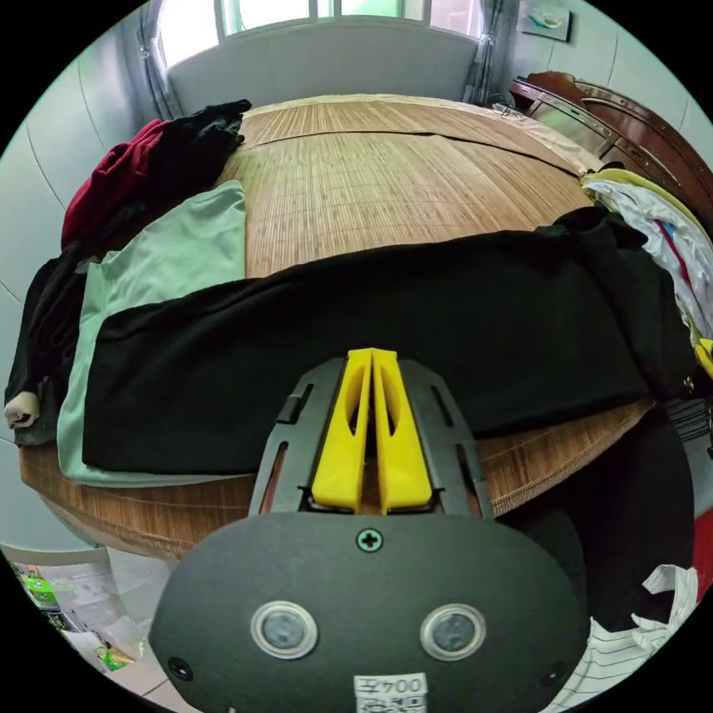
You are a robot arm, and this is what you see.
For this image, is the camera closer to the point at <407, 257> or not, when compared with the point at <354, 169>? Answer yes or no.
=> Yes
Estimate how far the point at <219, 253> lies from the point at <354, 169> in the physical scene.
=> Approx. 12.3 in
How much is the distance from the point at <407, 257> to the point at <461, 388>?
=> Approx. 6.0 in
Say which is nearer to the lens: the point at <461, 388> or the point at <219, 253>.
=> The point at <461, 388>
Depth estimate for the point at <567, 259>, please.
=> Approx. 9.9 in
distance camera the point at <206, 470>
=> Approx. 6.2 in
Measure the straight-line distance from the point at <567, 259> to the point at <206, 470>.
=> Approx. 20.3 in
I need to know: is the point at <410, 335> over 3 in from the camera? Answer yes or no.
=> Yes
